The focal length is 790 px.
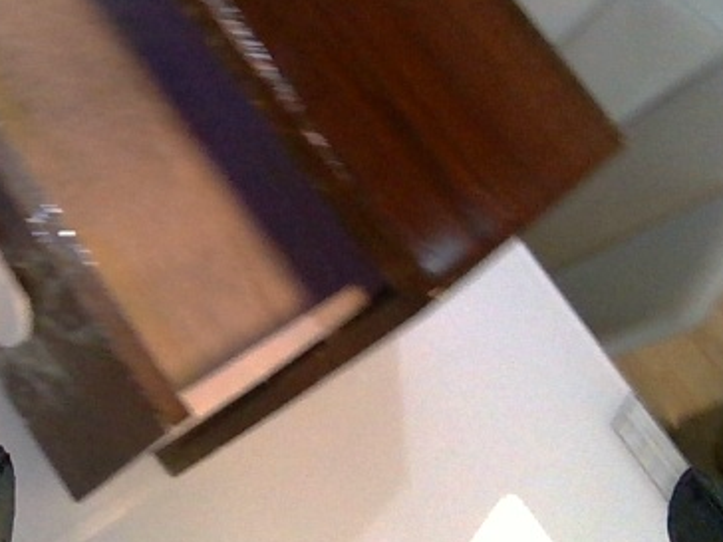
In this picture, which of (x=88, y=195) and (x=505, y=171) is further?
(x=505, y=171)

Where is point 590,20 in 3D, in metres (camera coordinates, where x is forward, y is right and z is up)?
(1.074, 0.294, 0.323)

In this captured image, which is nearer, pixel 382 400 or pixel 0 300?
pixel 0 300

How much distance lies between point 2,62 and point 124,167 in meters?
0.067

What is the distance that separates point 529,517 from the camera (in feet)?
2.020

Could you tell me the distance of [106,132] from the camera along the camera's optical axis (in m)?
0.343

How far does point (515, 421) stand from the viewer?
66.5 centimetres

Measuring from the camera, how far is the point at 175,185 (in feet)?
1.156

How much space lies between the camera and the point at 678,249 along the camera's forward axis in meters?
1.032

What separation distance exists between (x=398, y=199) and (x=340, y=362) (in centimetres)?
7.0

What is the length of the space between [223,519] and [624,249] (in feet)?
2.599

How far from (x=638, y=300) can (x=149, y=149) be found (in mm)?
815

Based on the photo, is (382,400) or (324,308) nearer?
(324,308)

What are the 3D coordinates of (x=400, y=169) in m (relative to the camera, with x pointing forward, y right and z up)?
(0.318, 0.015, 0.040)

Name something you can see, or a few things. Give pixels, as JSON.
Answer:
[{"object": "white chair", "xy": [664, 171]}]

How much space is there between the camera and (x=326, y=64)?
32.3 centimetres

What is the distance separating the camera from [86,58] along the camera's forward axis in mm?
357

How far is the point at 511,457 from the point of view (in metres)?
0.639
